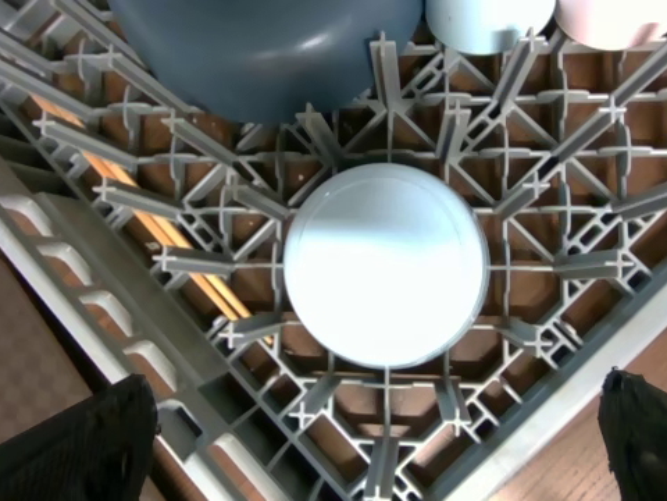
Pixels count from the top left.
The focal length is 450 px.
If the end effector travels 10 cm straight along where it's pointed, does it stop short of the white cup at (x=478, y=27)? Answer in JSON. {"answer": true}
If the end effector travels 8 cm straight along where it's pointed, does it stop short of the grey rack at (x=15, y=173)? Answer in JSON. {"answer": true}
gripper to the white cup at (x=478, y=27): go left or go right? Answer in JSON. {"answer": "right"}
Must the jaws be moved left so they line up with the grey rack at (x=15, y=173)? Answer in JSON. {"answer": true}
